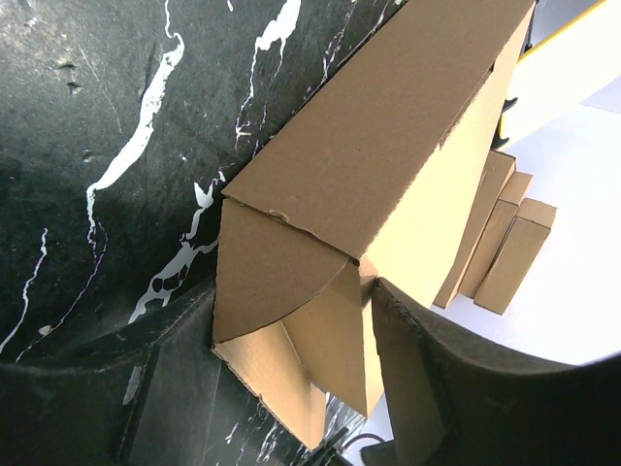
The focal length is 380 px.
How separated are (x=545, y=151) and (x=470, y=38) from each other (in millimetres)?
747

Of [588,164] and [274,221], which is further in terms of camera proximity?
[588,164]

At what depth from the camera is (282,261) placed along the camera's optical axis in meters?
0.126

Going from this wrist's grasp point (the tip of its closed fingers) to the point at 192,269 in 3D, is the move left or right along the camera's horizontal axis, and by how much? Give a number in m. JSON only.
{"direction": "left", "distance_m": 0.042}

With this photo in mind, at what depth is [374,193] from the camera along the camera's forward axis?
0.439 ft

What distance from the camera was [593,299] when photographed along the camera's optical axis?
2.353ft

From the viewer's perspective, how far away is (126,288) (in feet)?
0.419

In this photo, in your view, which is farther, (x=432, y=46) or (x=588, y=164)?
(x=588, y=164)

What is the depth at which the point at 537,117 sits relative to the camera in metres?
0.590

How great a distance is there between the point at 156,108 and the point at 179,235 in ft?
0.154

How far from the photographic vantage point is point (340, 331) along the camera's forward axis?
18.3 cm

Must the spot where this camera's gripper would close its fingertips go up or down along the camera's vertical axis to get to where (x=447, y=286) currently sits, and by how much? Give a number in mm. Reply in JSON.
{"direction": "down", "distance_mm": 65}

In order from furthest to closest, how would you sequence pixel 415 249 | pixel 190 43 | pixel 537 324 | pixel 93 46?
pixel 537 324
pixel 415 249
pixel 190 43
pixel 93 46

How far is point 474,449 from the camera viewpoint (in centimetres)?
6.3

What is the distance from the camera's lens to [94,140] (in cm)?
9.8

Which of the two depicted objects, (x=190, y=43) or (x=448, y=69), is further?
(x=448, y=69)

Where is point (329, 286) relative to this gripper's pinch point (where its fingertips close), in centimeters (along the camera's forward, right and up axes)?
(0.1, 1.2, -0.1)

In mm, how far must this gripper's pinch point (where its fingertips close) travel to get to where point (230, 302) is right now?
35

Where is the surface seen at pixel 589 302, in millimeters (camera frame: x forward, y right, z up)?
(718, 547, -128)

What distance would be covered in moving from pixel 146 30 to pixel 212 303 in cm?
7.9

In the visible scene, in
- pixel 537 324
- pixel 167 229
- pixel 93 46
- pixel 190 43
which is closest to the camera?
pixel 93 46

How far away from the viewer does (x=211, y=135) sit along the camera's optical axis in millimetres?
131

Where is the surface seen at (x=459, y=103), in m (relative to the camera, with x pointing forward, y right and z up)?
(0.156, 0.064, 0.054)

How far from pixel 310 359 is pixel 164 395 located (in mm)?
202

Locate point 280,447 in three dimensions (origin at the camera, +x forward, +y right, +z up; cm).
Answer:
(37.1, -2.2, -20.8)

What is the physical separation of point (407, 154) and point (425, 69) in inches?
2.12

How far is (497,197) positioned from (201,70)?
571mm
